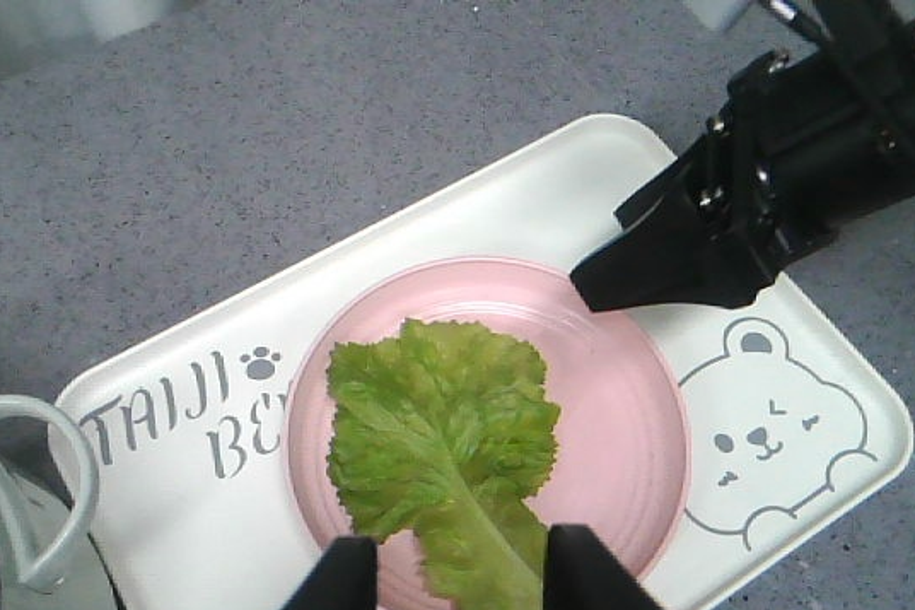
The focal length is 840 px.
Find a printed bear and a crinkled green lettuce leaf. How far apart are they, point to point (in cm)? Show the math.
Printed bear: at (775, 431), depth ≈ 43.1 cm
Crinkled green lettuce leaf: at (442, 445), depth ≈ 40.2 cm
Offset across the image ≈ 17.0 cm
Depth offset = 43.1 - 40.2 = 2.9 cm
Straight-line distance = √(offset across the image² + depth offset²) = √(17.0² + 2.9²) = 17.2 cm
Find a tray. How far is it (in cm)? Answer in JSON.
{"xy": [198, 530], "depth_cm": 40.1}
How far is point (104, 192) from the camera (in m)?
0.48
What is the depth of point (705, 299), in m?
0.33
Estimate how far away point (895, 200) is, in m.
0.30
